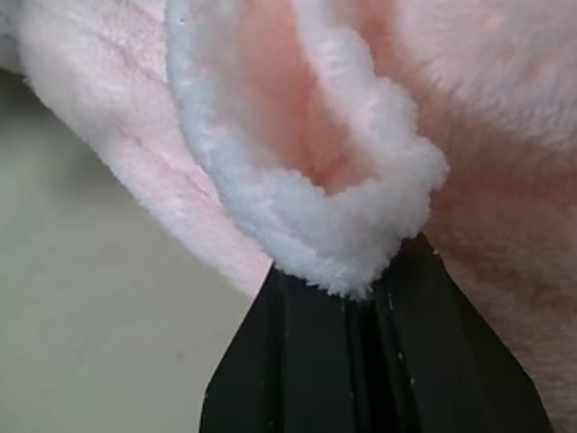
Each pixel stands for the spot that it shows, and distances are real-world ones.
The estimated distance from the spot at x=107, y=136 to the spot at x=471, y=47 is 8.7 cm.
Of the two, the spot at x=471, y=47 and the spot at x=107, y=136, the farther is the spot at x=107, y=136.
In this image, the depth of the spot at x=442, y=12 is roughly 7.6 cm.
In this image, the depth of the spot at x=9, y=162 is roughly 21.1 cm.
